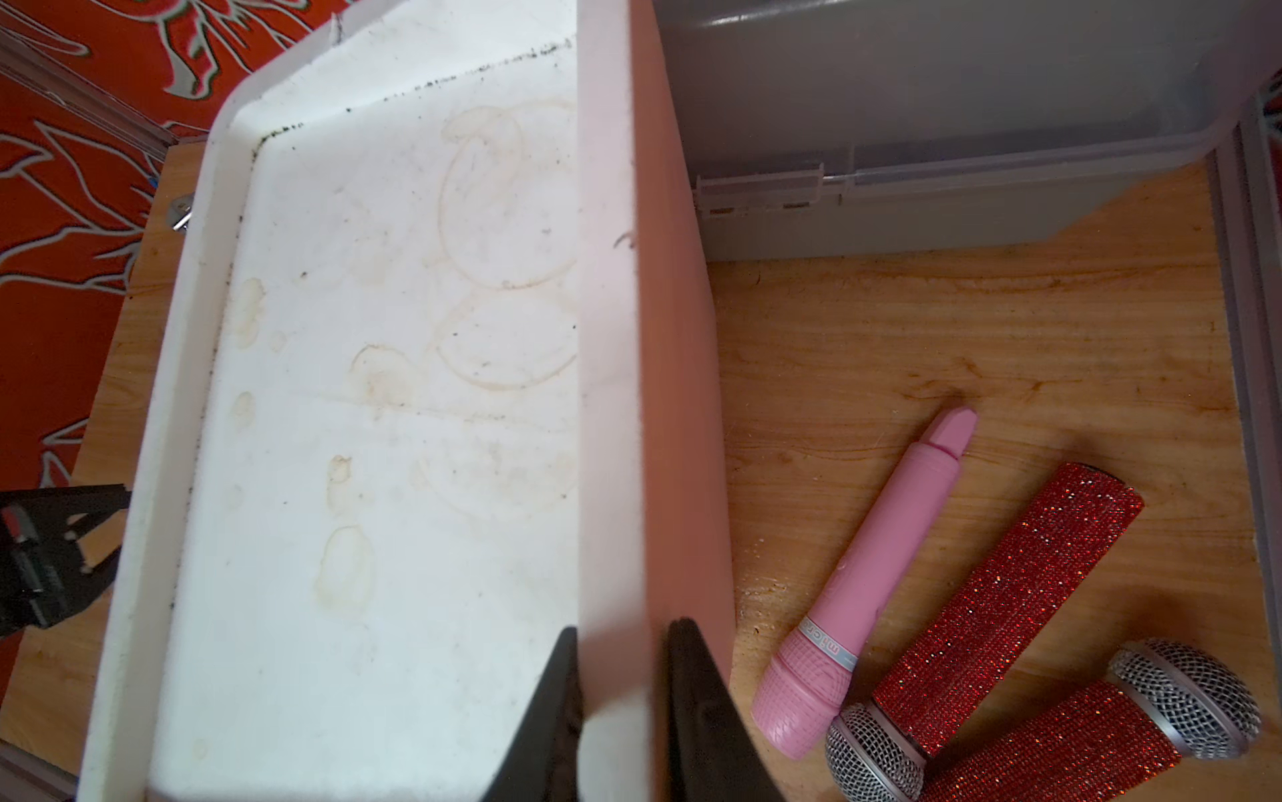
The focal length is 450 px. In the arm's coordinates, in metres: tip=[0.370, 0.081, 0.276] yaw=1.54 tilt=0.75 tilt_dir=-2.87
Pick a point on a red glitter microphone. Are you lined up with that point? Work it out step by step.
Red glitter microphone: at (1128, 716)
Where the gripper would land if lowered straight down: (634, 648)
Error right in the image ≈ 0.210 m
Error up in the image ≈ -0.071 m
Image right, in the arm's axes = (cos(yaw), sin(yaw)) = (cos(1.54), sin(1.54)) = (0.031, 1.000)
Image up, in the arm's axes = (-sin(yaw), cos(yaw)) = (-1.000, 0.031)
Move = error right * image right + error up * image up = 0.210 * (0.031, 1.000) + (-0.071) * (-1.000, 0.031) = (0.078, 0.208) m
Goal = tip + move = (0.370, 0.081) + (0.078, 0.208) = (0.448, 0.289) m
Distance to move = sqrt(0.078^2 + 0.208^2) = 0.222 m
Lined up (within 0.02 m)? 0.222 >= 0.02, so no
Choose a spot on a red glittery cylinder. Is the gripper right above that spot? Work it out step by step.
Red glittery cylinder: at (1084, 508)
Where the gripper would land if lowered straight down: (634, 648)
Error right in the image ≈ 0.207 m
Error up in the image ≈ 0.030 m
Image right, in the arm's axes = (cos(yaw), sin(yaw)) = (cos(1.54), sin(1.54)) = (0.031, 1.000)
Image up, in the arm's axes = (-sin(yaw), cos(yaw)) = (-1.000, 0.031)
Move = error right * image right + error up * image up = 0.207 * (0.031, 1.000) + 0.030 * (-1.000, 0.031) = (-0.024, 0.208) m
Goal = tip + move = (0.370, 0.081) + (-0.024, 0.208) = (0.346, 0.289) m
Distance to move = sqrt((-0.024)^2 + 0.208^2) = 0.209 m
Lined up (within 0.02 m)? 0.209 >= 0.02, so no
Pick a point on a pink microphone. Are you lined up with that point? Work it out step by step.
Pink microphone: at (812, 663)
Where the gripper would land if lowered straight down: (634, 648)
Error right in the image ≈ 0.053 m
Error up in the image ≈ -0.057 m
Image right, in the arm's axes = (cos(yaw), sin(yaw)) = (cos(1.54), sin(1.54)) = (0.031, 1.000)
Image up, in the arm's axes = (-sin(yaw), cos(yaw)) = (-1.000, 0.031)
Move = error right * image right + error up * image up = 0.053 * (0.031, 1.000) + (-0.057) * (-1.000, 0.031) = (0.059, 0.051) m
Goal = tip + move = (0.370, 0.081) + (0.059, 0.051) = (0.429, 0.132) m
Distance to move = sqrt(0.059^2 + 0.051^2) = 0.078 m
Lined up (within 0.02 m)? 0.078 >= 0.02, so no
